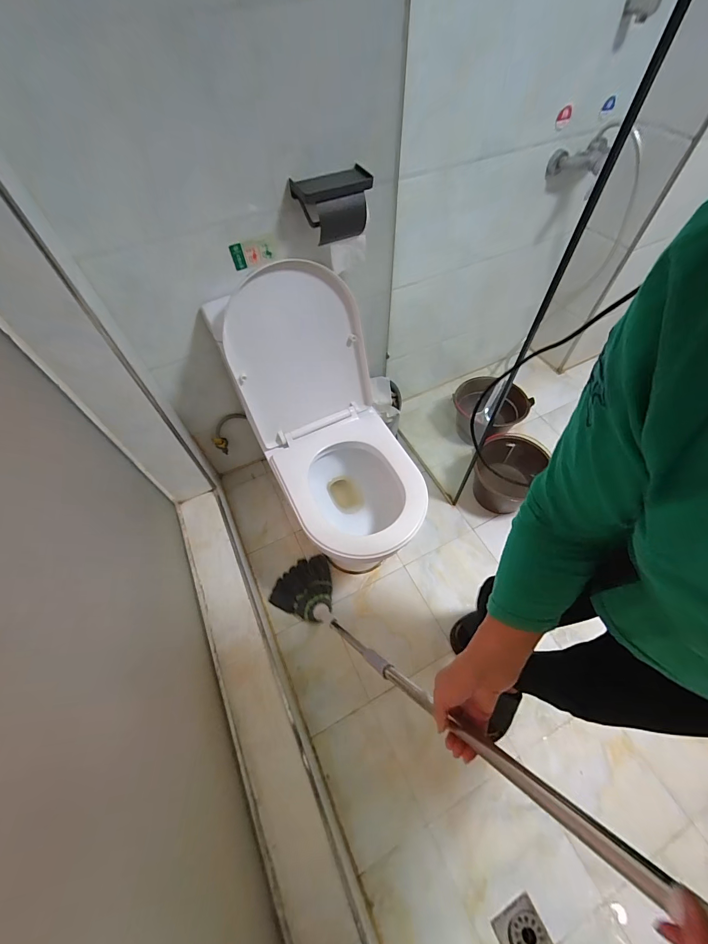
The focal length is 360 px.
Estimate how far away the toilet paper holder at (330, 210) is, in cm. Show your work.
Opposite edges: (291, 197), (373, 178)
Real size ≈ 20.1 cm
Size in the image = √((373 - 291)² + (197 - 178)²) = 84 px
Depth = focal length · real size / size in the image = 360 · 20.1 / 84 = 86.1 cm
